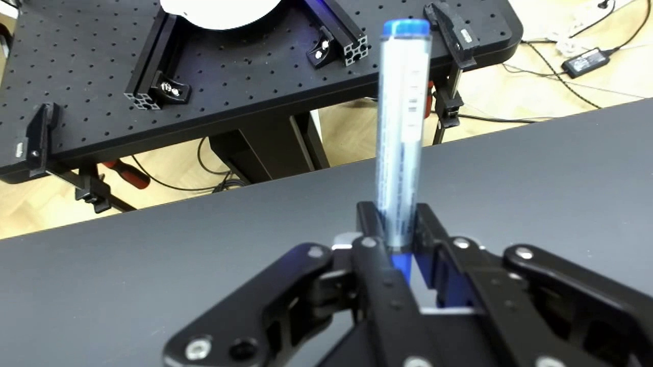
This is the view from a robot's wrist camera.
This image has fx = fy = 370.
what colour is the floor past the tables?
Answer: light tan, wood-like
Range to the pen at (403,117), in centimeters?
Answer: 14.1
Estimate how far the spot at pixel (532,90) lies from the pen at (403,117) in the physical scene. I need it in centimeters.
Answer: 140.7
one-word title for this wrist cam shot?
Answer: Grasping
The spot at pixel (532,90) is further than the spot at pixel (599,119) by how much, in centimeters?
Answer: 91.2
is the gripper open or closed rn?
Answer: closed around a marker
